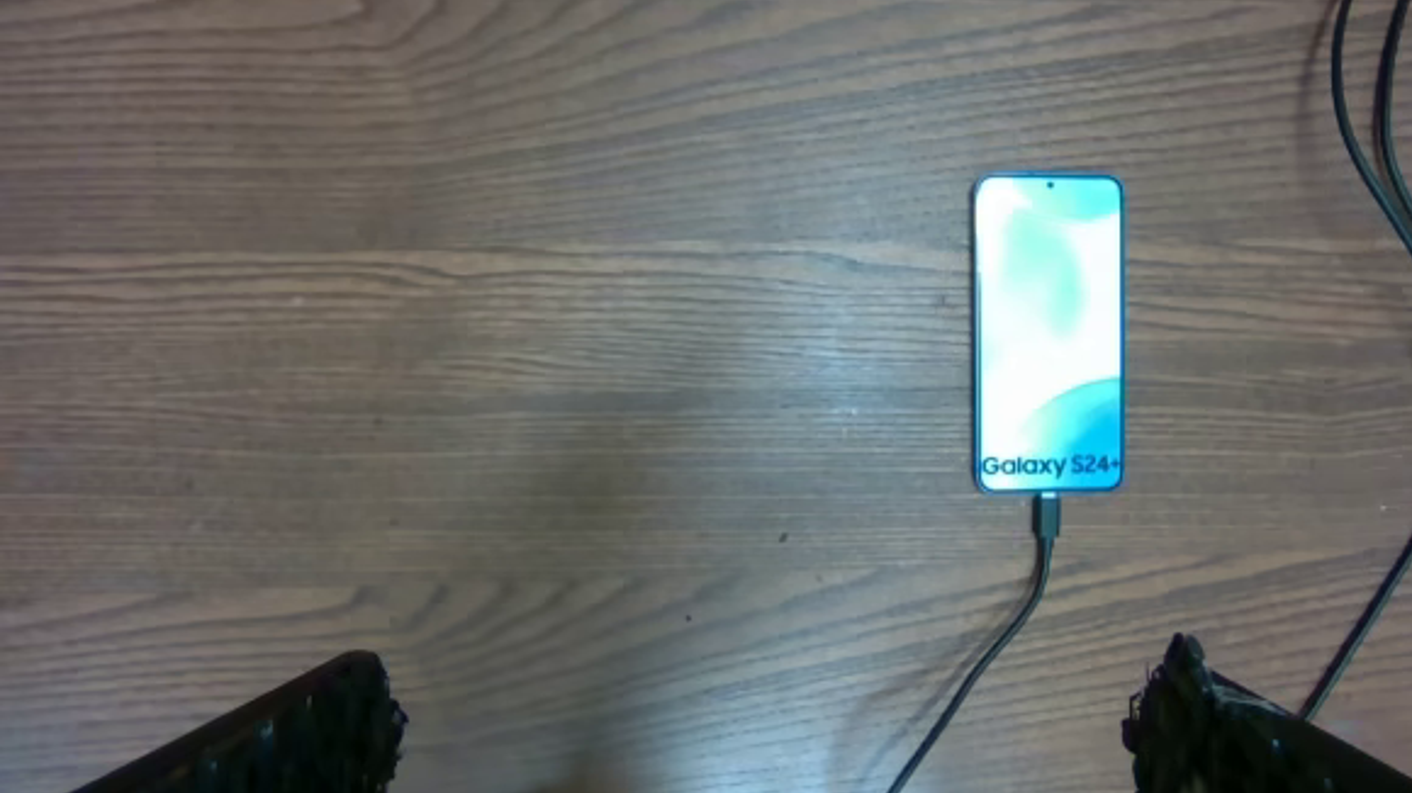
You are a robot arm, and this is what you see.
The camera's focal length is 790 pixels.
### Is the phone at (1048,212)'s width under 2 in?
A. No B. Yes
A

